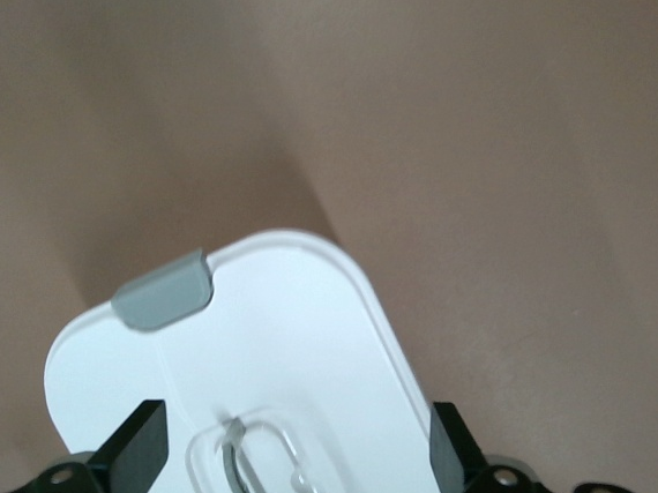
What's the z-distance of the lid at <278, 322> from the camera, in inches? 11 inches.
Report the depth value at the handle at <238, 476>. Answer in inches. 12 inches.
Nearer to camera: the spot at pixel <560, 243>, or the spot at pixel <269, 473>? The spot at pixel <269, 473>.
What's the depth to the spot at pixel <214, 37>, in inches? 16 inches.
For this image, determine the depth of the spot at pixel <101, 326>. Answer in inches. 11 inches.
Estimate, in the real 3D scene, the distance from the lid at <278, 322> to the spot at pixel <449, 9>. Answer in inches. 12 inches.
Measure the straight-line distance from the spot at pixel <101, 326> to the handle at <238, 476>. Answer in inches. 5 inches.
